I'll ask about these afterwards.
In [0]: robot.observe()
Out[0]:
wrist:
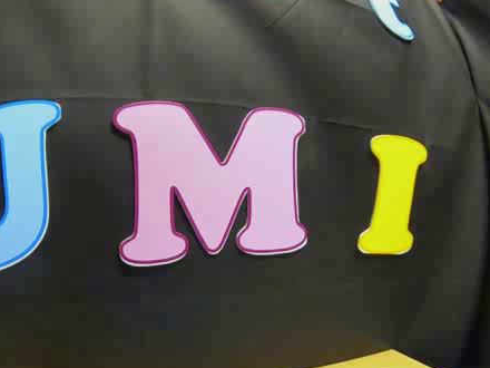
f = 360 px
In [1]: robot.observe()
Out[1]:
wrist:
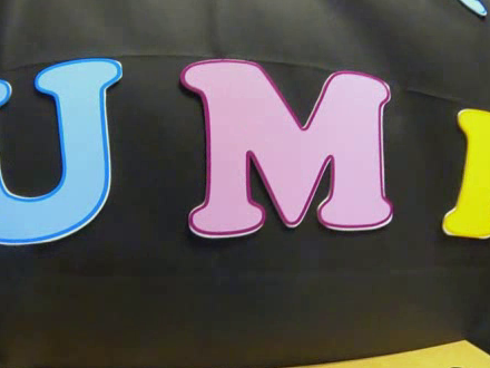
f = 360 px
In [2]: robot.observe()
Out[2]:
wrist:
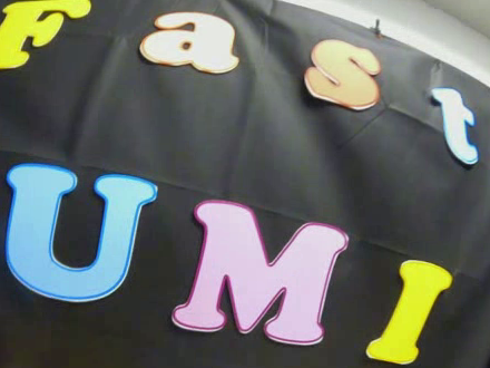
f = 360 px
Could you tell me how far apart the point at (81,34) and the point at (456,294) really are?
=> roughly 1301 millimeters
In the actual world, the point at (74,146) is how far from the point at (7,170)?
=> roughly 177 millimeters
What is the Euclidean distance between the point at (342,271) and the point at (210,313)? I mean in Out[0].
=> roughly 297 millimeters
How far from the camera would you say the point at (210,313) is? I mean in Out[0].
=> roughly 625 millimeters
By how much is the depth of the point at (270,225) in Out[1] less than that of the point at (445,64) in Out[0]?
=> 321 millimeters
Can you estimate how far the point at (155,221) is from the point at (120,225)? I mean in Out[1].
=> roughly 54 millimeters
